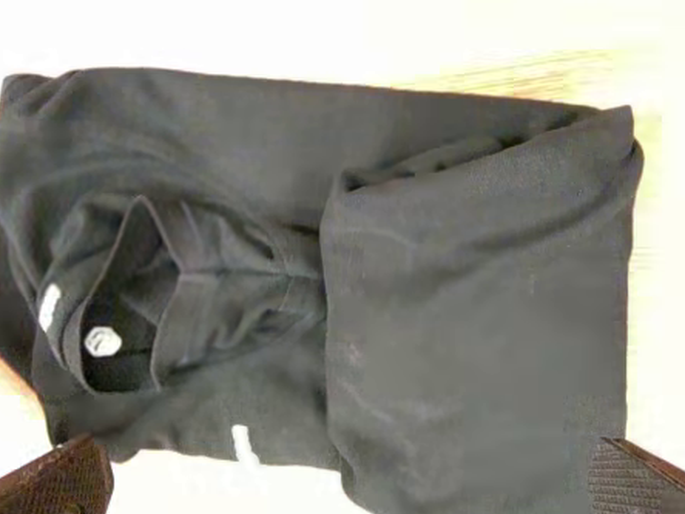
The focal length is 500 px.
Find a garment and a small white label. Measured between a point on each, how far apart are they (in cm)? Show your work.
Garment: pixel (172, 175), depth ≈ 27.6 cm
Small white label: pixel (104, 341), depth ≈ 28.0 cm
Offset across the image ≈ 10.1 cm
Depth offset = 28.0 - 27.6 = 0.4 cm
Straight-line distance = √(offset across the image² + depth offset²) = √(10.1² + 0.4²) = 10.1 cm
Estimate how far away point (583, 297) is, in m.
0.225
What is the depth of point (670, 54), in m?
0.206
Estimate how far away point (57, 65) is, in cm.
28.5
